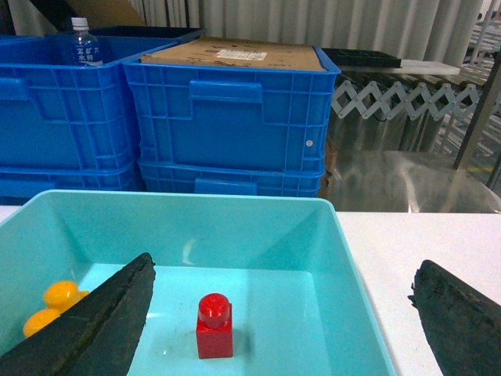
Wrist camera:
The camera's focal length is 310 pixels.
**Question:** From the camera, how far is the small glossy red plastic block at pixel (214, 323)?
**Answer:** about 11 inches

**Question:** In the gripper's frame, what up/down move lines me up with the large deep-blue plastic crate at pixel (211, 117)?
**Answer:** 3 inches down

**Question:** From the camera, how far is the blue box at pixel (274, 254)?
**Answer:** about 15 inches

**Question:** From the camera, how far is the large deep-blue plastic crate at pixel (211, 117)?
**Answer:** about 19 inches

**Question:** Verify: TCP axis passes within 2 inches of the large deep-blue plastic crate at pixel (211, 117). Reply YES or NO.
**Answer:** NO

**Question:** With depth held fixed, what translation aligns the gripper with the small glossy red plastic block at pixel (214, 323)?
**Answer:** 2 inches to the left, then 6 inches down

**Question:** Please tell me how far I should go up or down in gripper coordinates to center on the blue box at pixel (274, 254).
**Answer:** 7 inches down

